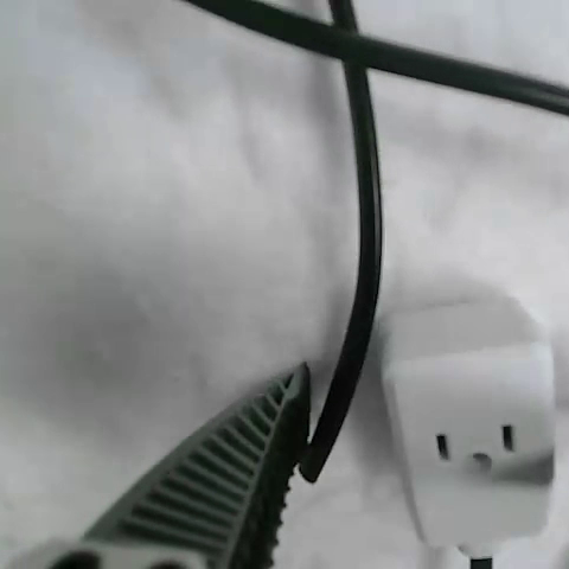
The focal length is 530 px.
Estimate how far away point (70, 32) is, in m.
0.09
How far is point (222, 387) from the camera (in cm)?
12.2
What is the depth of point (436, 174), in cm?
10.1
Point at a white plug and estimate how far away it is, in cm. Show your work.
Location: (467, 368)
Edge pixels: (395, 442), (552, 418)
Size in the image = sqrt((552 - 395)**2 + (442 - 418)**2) = 159 px
Physical size ~ 2.9 cm
Distance = focal length * physical size / size in the image = 530 * 2.9 / 159 = 9.7 cm
